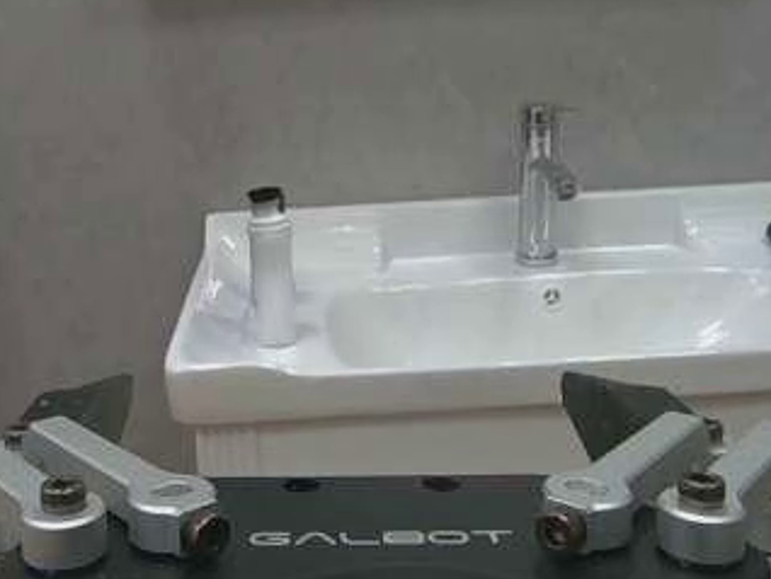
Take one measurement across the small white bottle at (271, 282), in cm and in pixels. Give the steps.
Actual size ≈ 14.9 cm
Opposite edges: (268, 187), (274, 344)
Size in the image = √((274 − 268)² + (344 − 187)²) = 157 px
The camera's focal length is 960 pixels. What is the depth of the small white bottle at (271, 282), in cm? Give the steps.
Distance = focal length × actual size / size in the image = 960 × 14.9 / 157 = 91.1 cm
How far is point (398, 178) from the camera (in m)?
1.182
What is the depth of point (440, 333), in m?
1.063
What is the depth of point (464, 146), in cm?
117.7
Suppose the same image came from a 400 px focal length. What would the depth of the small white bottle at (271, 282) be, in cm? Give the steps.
Distance = focal length × actual size / size in the image = 400 × 14.9 / 157 = 38.0 cm
